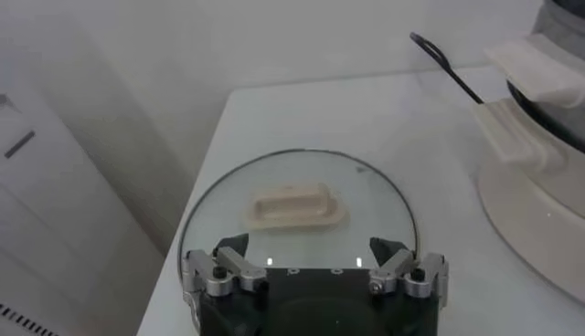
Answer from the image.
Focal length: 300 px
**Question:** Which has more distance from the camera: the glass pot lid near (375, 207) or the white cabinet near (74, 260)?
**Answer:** the white cabinet

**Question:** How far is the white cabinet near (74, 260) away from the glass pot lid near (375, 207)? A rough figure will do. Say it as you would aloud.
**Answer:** twenty-one inches

